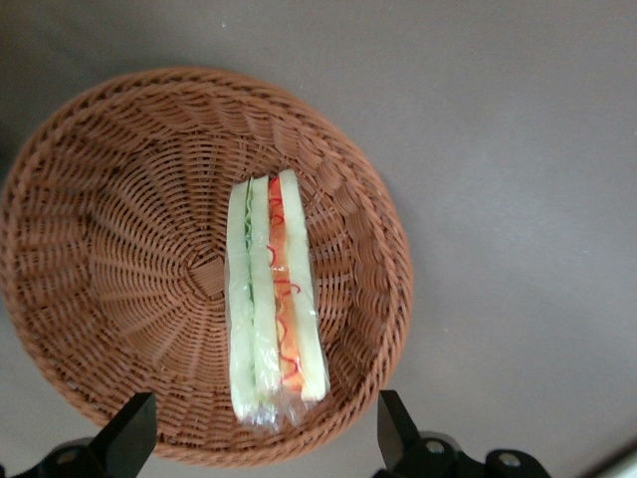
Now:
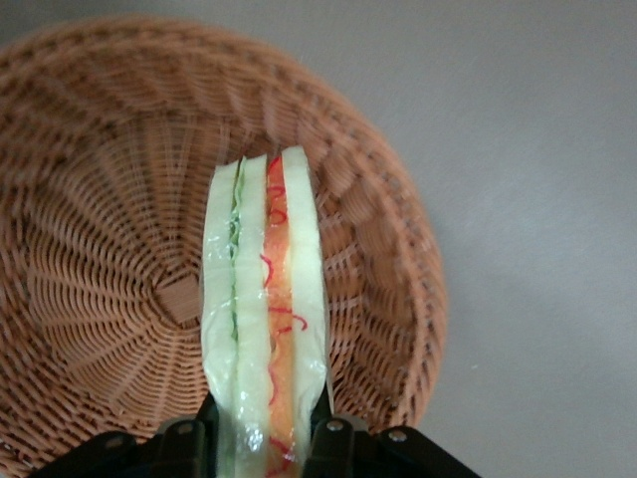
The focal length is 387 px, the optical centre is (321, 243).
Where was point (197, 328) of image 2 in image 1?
[222, 299]
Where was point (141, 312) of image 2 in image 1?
[179, 287]
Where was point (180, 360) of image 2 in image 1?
[210, 326]
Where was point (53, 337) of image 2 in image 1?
[109, 309]
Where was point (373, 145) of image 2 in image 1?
[353, 159]
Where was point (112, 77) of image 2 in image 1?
[159, 109]
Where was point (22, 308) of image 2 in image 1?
[85, 286]
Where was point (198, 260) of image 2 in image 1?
[223, 245]
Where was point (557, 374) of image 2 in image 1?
[510, 335]
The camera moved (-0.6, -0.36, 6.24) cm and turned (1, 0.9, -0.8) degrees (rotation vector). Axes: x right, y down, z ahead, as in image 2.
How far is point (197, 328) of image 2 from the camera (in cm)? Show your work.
Same point in image 1: (222, 299)
Lens distortion: small
Corrected for the turn = (222, 299) rotated by (-1, -0.9, 0.8) degrees = (214, 305)
Disparity in y = 305 - 328 = -23 px
Pixels from centre = 305 - 243 = 62 px
Depth = (focal length · move down - pixels from centre · move ahead) / disparity = (387 · (-0.36) - 62 · 6.24) / (-23) = (-139.32 - 386.88) / (-23) = -526.2 / (-23) = 22.9 cm
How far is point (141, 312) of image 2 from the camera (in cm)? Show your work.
Same point in image 1: (179, 287)
Lens distortion: small
Corrected for the turn = (179, 287) rotated by (-1, -0.9, 0.8) degrees = (171, 292)
Disparity in x = 171 - 141 = 30 px
Pixels from centre = 171 - 321 = -150 px
Depth = (focal length · move right - pixels from centre · move ahead) / disparity = (387 · (-0.6) - (-150) · 6.24) / 30 = (-232.2 - (-936)) / 30 = 703.8 / 30 = 23.5 cm
